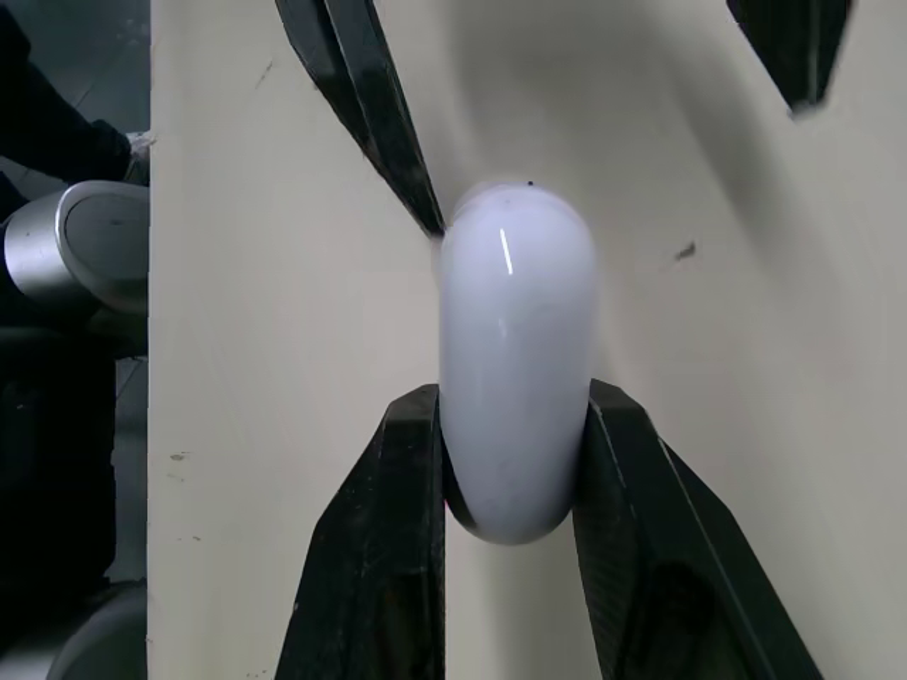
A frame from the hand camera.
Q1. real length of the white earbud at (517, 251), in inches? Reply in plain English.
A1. The span of the white earbud at (517, 251) along its longest direction is 1.9 in.

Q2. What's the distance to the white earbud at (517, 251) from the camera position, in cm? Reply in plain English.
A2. In this image, the depth of the white earbud at (517, 251) is roughly 6.7 cm.

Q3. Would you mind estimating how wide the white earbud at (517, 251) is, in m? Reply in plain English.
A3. To fit around the white earbud at (517, 251), the fingers should spread 0.020 m.

